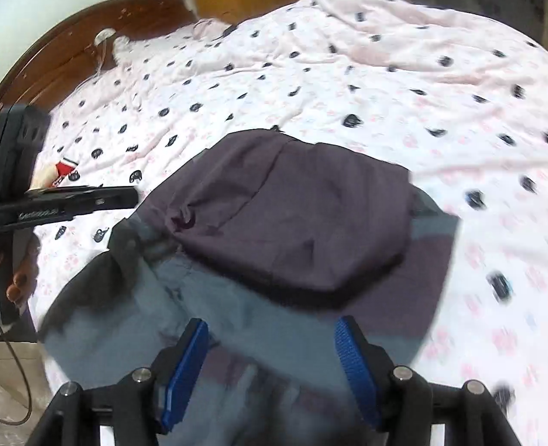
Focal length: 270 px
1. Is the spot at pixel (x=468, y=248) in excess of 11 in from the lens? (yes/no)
No.
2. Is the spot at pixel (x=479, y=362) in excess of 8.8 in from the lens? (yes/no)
No.
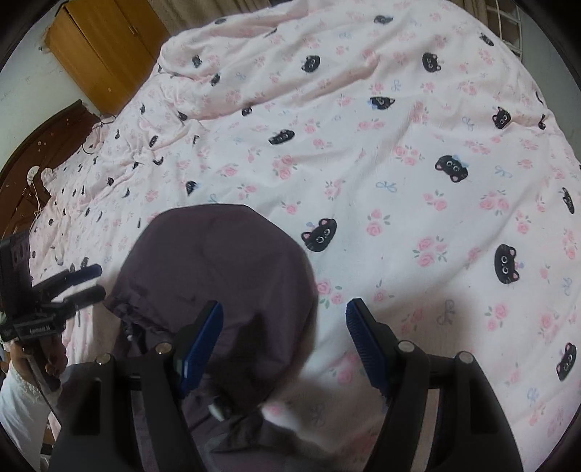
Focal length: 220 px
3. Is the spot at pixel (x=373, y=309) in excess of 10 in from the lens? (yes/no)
No.
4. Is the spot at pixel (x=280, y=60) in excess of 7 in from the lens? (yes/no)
Yes.
